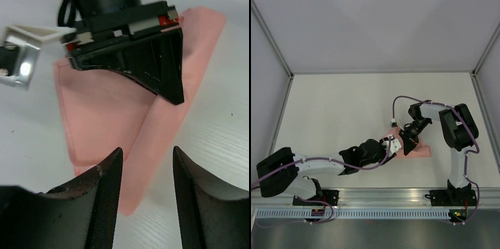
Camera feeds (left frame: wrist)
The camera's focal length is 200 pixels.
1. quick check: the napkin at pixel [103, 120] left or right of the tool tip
left
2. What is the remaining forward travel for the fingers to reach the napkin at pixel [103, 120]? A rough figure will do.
9 cm
